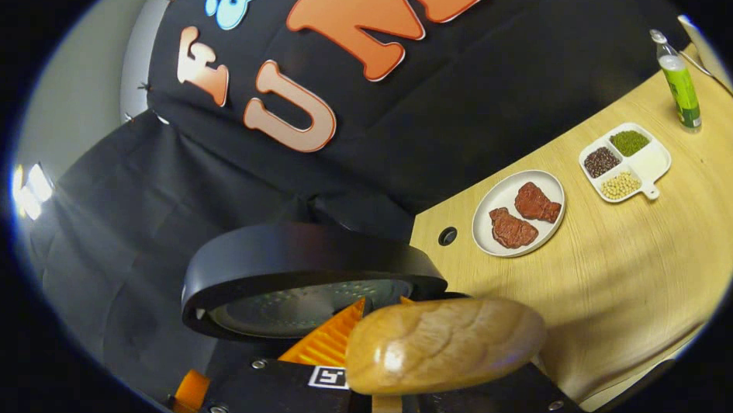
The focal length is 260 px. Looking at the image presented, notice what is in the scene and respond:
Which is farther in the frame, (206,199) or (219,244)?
(206,199)

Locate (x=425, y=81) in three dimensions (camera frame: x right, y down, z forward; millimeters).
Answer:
(129, -314, 478)

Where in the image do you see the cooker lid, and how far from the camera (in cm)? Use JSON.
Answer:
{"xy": [309, 275], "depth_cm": 10.5}

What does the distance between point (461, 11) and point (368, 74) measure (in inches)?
10.73

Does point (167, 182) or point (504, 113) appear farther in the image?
point (167, 182)

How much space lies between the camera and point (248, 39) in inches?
18.37

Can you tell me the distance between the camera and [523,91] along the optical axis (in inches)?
16.30

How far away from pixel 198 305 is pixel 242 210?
3.069ft

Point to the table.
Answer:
(618, 283)

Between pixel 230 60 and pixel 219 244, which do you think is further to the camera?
pixel 230 60

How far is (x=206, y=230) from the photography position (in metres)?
0.83

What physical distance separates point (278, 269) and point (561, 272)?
1.282ft

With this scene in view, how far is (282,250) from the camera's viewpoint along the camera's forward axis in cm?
10.7

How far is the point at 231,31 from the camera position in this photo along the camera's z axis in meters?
0.45

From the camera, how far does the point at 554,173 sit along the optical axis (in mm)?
406

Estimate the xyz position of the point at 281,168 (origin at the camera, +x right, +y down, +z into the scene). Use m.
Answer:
(-0.313, -0.153, 0.873)

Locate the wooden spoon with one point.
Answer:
(444,346)

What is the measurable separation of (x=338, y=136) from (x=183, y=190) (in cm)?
70.3

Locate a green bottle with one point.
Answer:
[678,85]

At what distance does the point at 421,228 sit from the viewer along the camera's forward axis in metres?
0.74

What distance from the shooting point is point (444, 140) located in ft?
1.96
